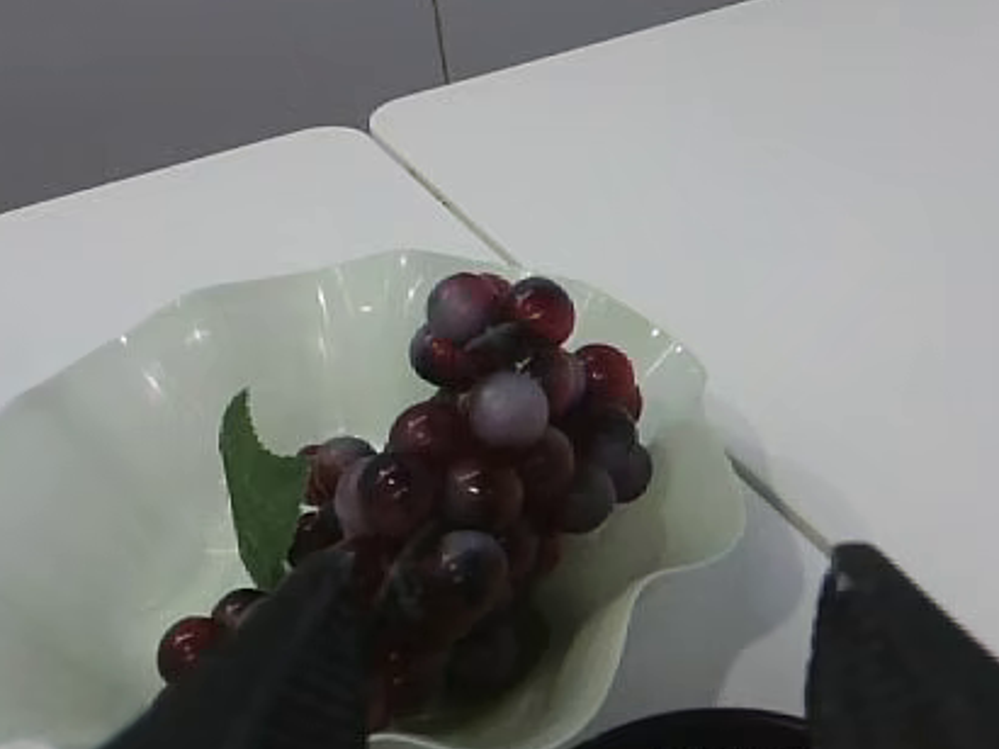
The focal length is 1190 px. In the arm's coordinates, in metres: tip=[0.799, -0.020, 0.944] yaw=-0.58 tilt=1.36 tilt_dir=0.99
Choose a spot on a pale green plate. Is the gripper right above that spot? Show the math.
Pale green plate: pixel (57, 499)
Spot straight below the gripper: below the picture
Error right in the picture ≈ -0.155 m
Error up in the picture ≈ 0.182 m
Picture right, in the arm's axes = (cos(yaw), sin(yaw)) = (cos(-0.58), sin(-0.58)) = (0.836, -0.548)
Picture up, in the arm's axes = (-sin(yaw), cos(yaw)) = (0.548, 0.836)
Move = error right * picture right + error up * picture up = -0.155 * (0.836, -0.548) + 0.182 * (0.548, 0.836) = (-0.030, 0.237) m
Goal = tip + move = (0.799, -0.020) + (-0.030, 0.237) = (0.769, 0.217) m
Length of the move = sqrt((-0.030)^2 + 0.237^2) = 0.239 m
Lined up (within 0.02 m)? 0.239 >= 0.02, so no
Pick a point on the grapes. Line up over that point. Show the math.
Grapes: pixel (480, 453)
Spot straight below the gripper: below the picture
Error right in the picture ≈ -0.022 m
Error up in the picture ≈ 0.122 m
Picture right, in the arm's axes = (cos(yaw), sin(yaw)) = (cos(-0.58), sin(-0.58)) = (0.836, -0.548)
Picture up, in the arm's axes = (-sin(yaw), cos(yaw)) = (0.548, 0.836)
Move = error right * picture right + error up * picture up = -0.022 * (0.836, -0.548) + 0.122 * (0.548, 0.836) = (0.048, 0.114) m
Goal = tip + move = (0.799, -0.020) + (0.048, 0.114) = (0.847, 0.094) m
Length of the move = sqrt(0.048^2 + 0.114^2) = 0.124 m
Already lined up (within 0.02 m)? 0.124 >= 0.02, so no
